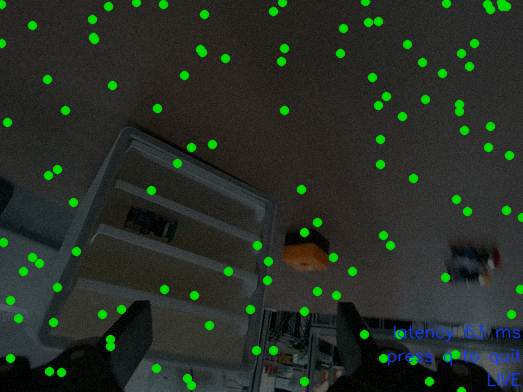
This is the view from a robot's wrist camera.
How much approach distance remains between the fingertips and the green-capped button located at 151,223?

Roughly 33 centimetres.

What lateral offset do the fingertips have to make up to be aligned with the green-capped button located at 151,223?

Left 17 centimetres.

